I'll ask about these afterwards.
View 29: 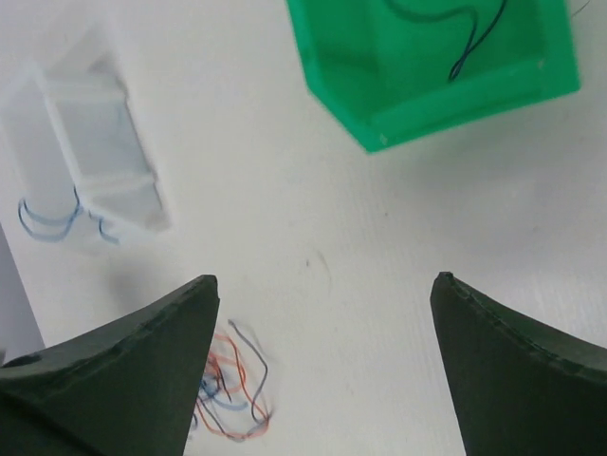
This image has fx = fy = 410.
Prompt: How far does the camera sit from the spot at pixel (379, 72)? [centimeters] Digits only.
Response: 26.7

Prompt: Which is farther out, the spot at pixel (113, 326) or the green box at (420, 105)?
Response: green box at (420, 105)

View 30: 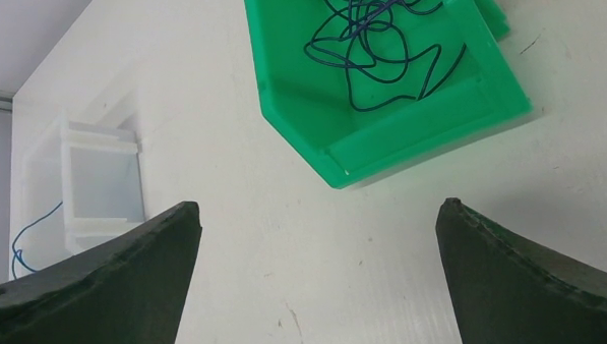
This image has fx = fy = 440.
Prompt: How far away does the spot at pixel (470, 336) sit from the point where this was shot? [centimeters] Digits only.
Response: 11.8

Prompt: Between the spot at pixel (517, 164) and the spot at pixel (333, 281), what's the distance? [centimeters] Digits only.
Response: 14.0

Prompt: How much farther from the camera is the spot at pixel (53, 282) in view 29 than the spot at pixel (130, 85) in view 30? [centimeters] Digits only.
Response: 12.5

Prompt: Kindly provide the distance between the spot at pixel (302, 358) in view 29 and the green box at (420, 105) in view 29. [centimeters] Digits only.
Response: 25.8

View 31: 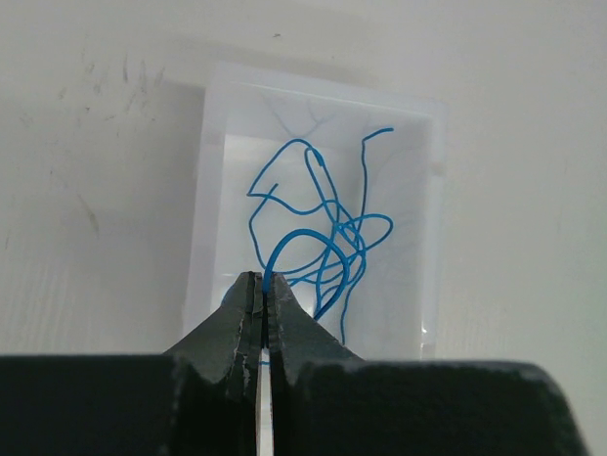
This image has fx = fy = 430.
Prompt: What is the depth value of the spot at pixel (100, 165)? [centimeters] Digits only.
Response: 23.5

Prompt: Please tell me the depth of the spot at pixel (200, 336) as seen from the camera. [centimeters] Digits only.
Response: 8.7

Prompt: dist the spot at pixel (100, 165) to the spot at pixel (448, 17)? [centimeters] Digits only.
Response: 25.8

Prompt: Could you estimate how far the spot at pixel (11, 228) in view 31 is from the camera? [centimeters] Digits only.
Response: 22.0

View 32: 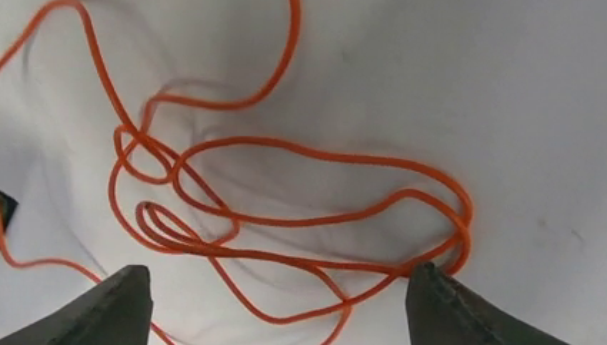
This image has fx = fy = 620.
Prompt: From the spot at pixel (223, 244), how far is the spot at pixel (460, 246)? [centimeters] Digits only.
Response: 7.4

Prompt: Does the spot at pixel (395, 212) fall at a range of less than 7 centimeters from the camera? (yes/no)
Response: No

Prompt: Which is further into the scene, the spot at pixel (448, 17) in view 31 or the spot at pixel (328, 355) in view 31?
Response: spot at pixel (448, 17) in view 31

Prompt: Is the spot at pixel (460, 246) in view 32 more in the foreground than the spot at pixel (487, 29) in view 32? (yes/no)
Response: No

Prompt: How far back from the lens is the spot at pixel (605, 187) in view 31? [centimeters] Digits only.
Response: 34.4

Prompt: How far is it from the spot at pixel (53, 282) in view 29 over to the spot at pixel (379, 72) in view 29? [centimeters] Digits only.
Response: 60.3

